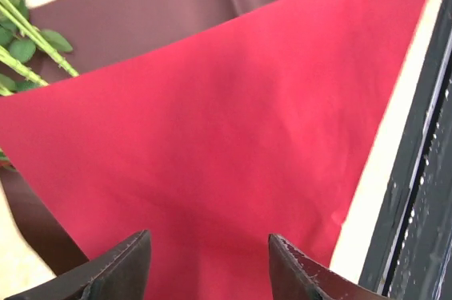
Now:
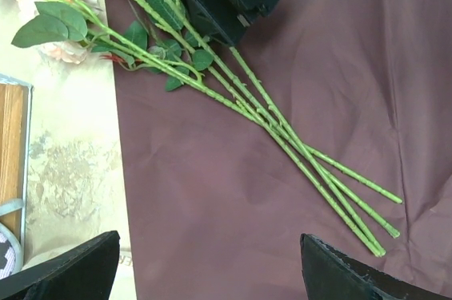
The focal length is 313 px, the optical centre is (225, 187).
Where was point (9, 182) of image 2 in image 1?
out of view
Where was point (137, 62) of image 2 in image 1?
hidden
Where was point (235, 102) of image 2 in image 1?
hidden
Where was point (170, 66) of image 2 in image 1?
hidden
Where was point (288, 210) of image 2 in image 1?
hidden
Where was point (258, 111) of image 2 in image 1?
hidden
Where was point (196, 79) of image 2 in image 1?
hidden
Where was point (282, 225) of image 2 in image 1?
hidden
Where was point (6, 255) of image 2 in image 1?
out of view
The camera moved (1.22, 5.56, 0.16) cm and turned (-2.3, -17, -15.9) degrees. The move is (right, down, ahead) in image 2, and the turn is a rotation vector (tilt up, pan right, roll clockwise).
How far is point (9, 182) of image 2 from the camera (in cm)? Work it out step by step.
Match in image 1: out of view, so can't triangulate
Depth ≈ 32.7 cm
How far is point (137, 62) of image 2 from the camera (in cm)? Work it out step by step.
Match in image 1: hidden, so can't triangulate
Depth ≈ 31.5 cm
